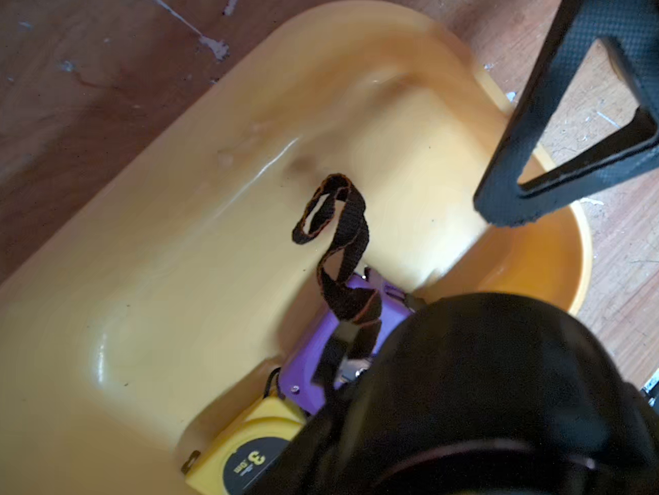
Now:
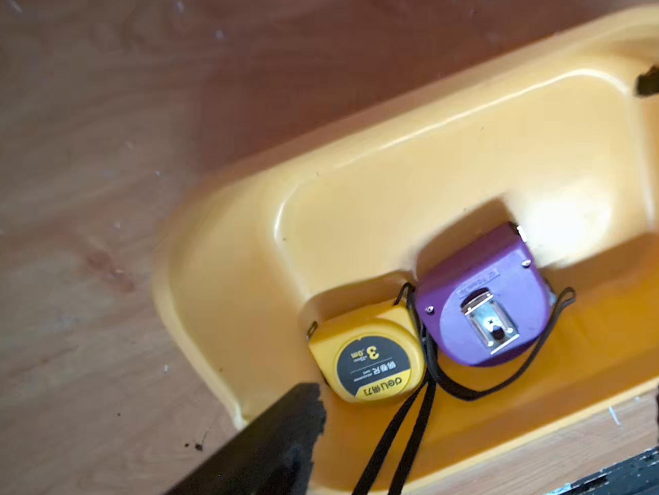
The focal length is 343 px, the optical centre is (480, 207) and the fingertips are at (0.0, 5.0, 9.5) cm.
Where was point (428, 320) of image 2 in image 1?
[297, 400]
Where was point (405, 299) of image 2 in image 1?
[274, 387]
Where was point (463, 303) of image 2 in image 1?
[317, 370]
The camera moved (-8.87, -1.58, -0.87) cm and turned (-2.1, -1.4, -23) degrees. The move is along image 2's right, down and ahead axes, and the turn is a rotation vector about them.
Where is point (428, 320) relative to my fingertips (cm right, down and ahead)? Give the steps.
Match in image 1: (297, 400)
Lens distortion: small
Corrected for the turn = (297, 400) rotated by (2.1, 1.4, 23) degrees = (254, 300)
Disparity in x = 254 - 428 = -174 px
Pixels from centre = 254 - 480 = -226 px
Depth = (focal length * move right - pixels from centre * move ahead) / disparity = (343 * (-8.87) - (-226) * (-0.87)) / (-174) = (-3042.41 - 196.62) / (-174) = -3239.03 / (-174) = 18.6 cm
Right of the camera: about -2.8 cm
Down from the camera: about 5.8 cm
From the fingertips = (right, down, depth) - fingertips = (-2.8, 5.8, 18.6) - (0.0, 5.0, 9.5) = (-2.8, 0.8, 9.1) cm
Is that point where the fingertips would close? no
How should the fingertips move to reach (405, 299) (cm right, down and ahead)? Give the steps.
Match in image 1: (274, 387)
Lens distortion: small
Corrected for the turn = (274, 387) rotated by (2.1, 1.4, 23) degrees = (238, 279)
Disparity in x = 238 - 405 = -167 px
Pixels from centre = 238 - 480 = -242 px
Depth = (focal length * move right - pixels from centre * move ahead) / disparity = (343 * (-8.87) - (-242) * (-0.87)) / (-167) = (-3042.41 - 210.54) / (-167) = -3252.95 / (-167) = 19.5 cm
Right of the camera: about -4.3 cm
Down from the camera: about 4.9 cm
From the fingertips = (right, down, depth) - fingertips = (-4.3, 4.9, 19.5) - (0.0, 5.0, 9.5) = (-4.3, -0.1, 10.0) cm
Is that point where the fingertips would close? no
